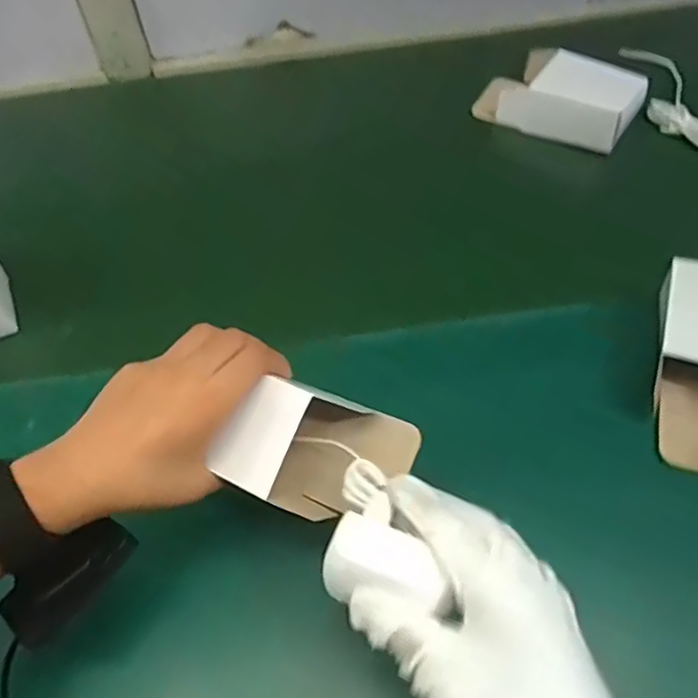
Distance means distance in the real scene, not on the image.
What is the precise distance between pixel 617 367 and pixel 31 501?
424 millimetres

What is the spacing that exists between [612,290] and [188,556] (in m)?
0.408

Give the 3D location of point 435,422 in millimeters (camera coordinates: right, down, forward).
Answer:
(80, 68, 595)

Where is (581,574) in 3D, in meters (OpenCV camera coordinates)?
(0.175, 0.170, 0.484)

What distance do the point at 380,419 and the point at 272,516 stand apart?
133mm

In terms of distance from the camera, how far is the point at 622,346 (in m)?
0.511

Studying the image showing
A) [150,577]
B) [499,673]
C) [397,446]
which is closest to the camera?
[499,673]

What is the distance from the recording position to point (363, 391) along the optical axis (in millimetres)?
613

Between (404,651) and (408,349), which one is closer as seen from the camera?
(404,651)

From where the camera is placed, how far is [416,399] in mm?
604

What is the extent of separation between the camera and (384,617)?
27.7 cm

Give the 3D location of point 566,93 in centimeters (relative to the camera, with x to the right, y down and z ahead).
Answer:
(20.0, -23.4, 59.4)

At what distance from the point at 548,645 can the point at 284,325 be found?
16.42 inches

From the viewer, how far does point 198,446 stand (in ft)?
1.129

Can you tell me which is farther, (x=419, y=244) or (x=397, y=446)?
(x=419, y=244)

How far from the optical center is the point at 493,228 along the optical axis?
2.002 ft

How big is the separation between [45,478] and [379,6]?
28.54 inches

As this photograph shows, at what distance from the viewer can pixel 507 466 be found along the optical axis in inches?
21.73

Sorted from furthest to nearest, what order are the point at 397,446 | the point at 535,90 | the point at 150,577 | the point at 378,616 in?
the point at 535,90 → the point at 150,577 → the point at 397,446 → the point at 378,616

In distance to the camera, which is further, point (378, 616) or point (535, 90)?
point (535, 90)

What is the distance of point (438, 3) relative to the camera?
2.671 feet

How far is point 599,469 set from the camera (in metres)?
0.501

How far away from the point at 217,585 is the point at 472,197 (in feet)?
1.353
